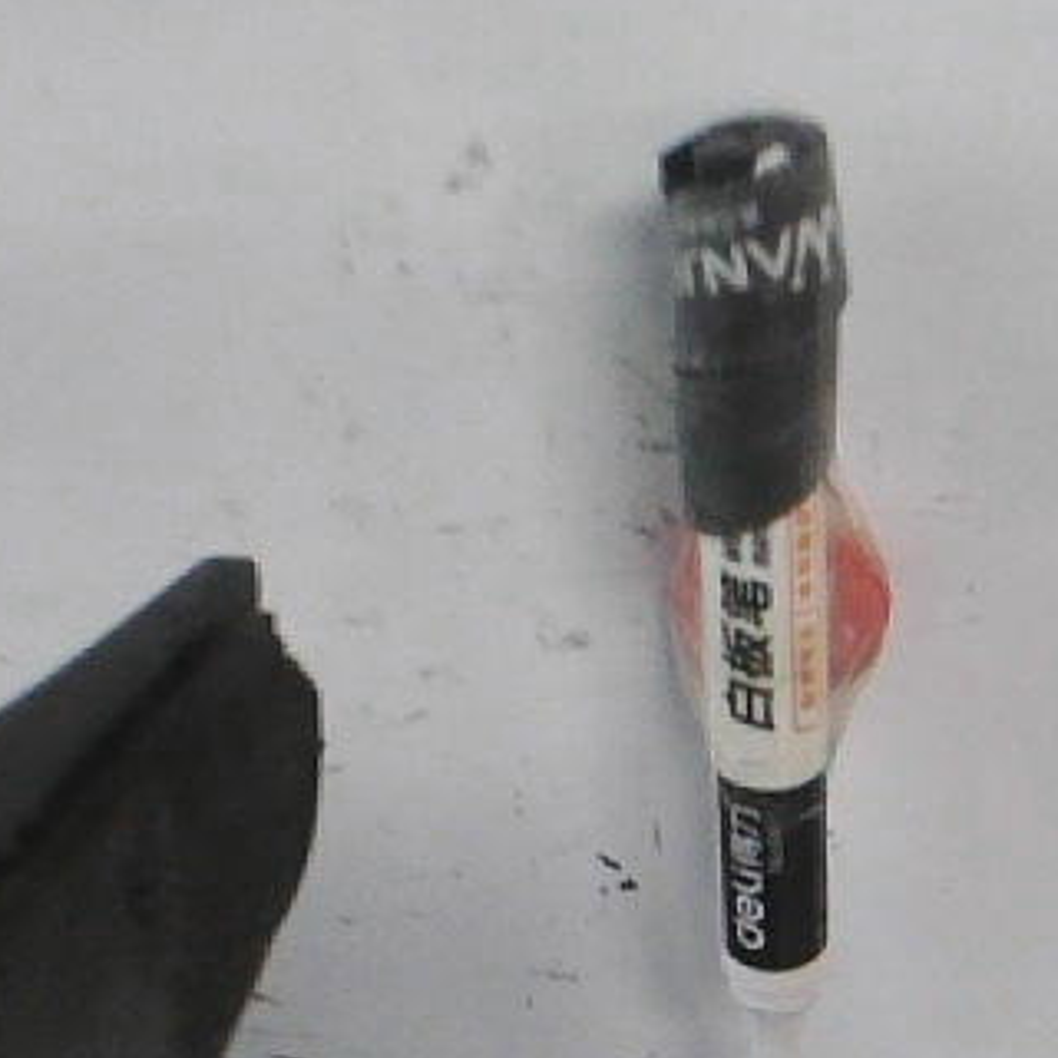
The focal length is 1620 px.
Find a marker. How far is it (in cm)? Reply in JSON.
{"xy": [748, 183], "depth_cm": 18.2}
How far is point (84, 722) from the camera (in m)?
0.091
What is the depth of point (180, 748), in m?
0.096
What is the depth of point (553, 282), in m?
0.216
